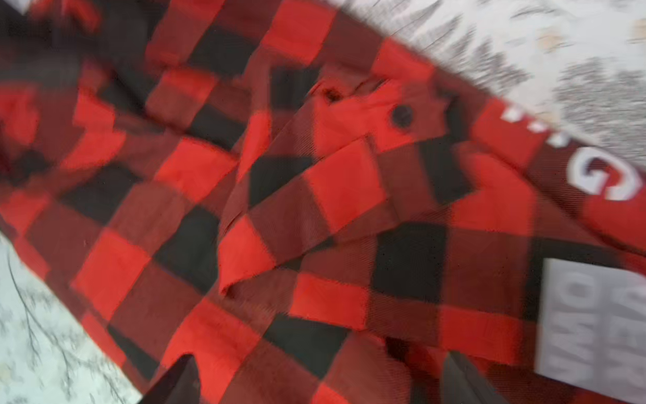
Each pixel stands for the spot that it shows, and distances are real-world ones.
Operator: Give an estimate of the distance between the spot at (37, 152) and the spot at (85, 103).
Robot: Roughly 0.046 m.
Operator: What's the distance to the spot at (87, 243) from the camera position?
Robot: Roughly 0.217 m.
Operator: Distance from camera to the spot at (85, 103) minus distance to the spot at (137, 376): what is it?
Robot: Roughly 0.040 m.
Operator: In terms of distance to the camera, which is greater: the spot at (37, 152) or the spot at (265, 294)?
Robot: The spot at (37, 152).
